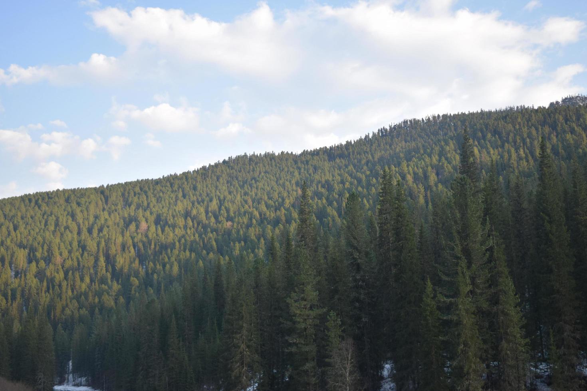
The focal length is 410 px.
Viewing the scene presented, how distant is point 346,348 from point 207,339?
127 feet

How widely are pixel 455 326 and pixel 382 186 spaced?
23429 millimetres

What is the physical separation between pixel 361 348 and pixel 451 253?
14.0 meters

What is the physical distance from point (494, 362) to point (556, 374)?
4.99m

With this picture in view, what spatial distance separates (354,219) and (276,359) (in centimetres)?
2050

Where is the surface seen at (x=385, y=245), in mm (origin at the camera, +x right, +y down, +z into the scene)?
(10208, 5582, 45750)

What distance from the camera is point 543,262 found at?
135 feet

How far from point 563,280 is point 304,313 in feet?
76.2

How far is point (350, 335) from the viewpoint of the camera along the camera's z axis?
42094 mm

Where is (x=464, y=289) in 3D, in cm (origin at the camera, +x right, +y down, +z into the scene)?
(1311, 719, 3153)

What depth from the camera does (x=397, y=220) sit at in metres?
44.8

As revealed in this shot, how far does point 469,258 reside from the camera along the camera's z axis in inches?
1448

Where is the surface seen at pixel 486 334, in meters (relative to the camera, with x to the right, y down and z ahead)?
(15.55, 11.20, 33.16)

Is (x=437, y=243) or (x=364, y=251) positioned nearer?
(x=364, y=251)

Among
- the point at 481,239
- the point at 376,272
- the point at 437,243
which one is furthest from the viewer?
the point at 437,243

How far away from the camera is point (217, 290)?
77062mm

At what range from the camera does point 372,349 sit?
141 feet

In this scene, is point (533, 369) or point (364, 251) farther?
point (364, 251)

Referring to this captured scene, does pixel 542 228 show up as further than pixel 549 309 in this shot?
Yes

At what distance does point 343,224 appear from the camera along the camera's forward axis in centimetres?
7962

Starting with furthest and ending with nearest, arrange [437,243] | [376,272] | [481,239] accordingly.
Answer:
[437,243]
[376,272]
[481,239]

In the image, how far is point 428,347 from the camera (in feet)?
107

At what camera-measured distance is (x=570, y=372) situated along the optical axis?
33.1m
